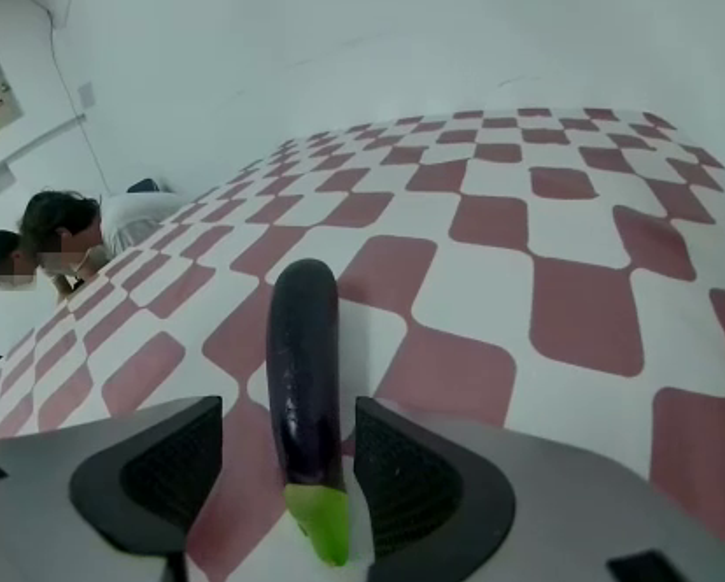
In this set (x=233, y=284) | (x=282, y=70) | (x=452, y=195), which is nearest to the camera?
(x=233, y=284)

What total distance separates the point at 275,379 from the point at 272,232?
0.224 m

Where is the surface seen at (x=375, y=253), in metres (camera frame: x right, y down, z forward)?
(0.012, -0.032, 0.229)

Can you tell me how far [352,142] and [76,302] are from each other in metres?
0.645

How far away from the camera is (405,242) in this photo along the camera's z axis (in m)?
0.231

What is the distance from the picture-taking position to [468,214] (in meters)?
0.243

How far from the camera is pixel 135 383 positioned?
0.160 metres

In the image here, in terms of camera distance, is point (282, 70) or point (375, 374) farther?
point (282, 70)

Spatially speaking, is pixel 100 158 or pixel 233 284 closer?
pixel 233 284

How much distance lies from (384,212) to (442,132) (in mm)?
298

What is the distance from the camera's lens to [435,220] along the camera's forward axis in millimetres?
247

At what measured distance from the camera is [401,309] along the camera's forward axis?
18.0 cm

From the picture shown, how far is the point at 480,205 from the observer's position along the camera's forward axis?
0.249 m

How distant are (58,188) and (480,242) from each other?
2.303 meters

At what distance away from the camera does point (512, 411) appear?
122 millimetres

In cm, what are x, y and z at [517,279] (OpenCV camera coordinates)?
(10.6, -0.6, 17.8)

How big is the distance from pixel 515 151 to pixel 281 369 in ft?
1.289

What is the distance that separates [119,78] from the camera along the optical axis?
0.717 meters

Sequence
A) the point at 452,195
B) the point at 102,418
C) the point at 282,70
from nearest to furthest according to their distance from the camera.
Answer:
the point at 102,418 → the point at 452,195 → the point at 282,70

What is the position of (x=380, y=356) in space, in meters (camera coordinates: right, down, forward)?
(0.011, 0.038, 0.157)

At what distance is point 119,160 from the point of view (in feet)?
3.876

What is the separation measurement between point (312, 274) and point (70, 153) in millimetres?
2245

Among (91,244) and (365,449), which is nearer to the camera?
(365,449)
